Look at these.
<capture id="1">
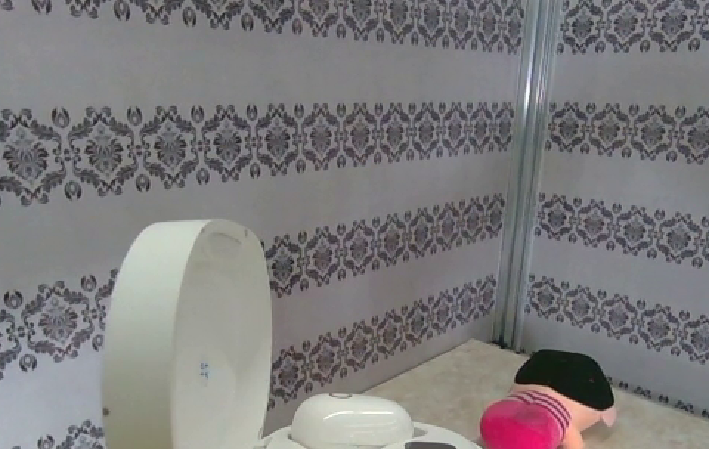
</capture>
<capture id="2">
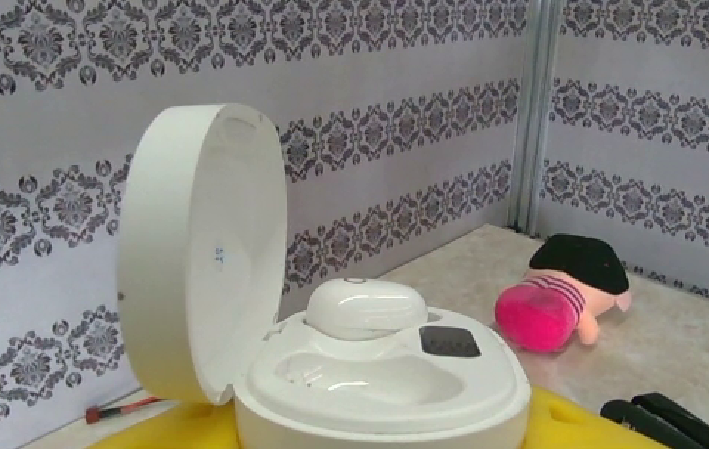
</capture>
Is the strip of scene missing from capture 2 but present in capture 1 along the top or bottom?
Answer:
top
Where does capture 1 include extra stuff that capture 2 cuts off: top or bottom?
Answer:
top
